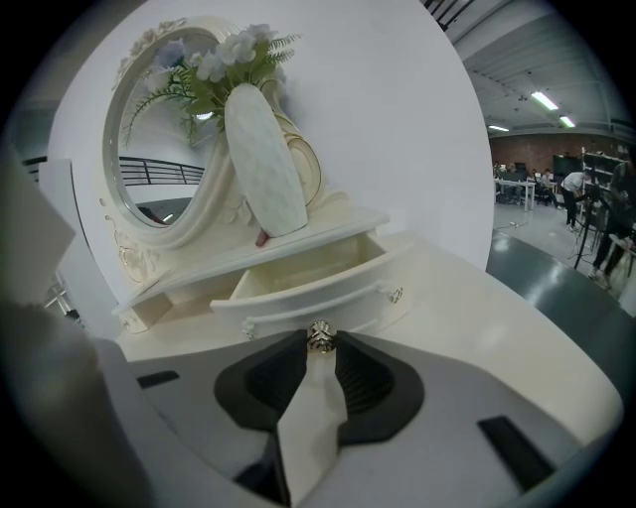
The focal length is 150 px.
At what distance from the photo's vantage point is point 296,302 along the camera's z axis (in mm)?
107

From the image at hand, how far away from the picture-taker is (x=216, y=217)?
0.823ft

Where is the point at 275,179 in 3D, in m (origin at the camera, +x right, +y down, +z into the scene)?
(-0.049, -0.087, 0.150)

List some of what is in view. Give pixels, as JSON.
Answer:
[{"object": "drawer", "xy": [319, 293]}]

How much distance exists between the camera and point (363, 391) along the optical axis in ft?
0.229

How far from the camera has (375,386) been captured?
0.200 feet

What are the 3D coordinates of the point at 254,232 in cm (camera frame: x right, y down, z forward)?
(-12.1, -4.7, 26.4)

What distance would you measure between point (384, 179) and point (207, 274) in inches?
12.72

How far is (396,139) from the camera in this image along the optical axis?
0.213 metres

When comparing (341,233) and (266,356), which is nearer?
(266,356)

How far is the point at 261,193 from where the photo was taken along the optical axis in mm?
154

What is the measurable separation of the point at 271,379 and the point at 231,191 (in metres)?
0.282

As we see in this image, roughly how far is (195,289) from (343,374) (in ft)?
1.194

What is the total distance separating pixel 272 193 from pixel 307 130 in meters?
0.179

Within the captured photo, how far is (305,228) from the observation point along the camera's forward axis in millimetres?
178

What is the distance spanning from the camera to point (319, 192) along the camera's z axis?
24.3cm

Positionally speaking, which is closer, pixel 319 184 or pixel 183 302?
pixel 319 184

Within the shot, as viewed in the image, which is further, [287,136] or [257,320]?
[287,136]
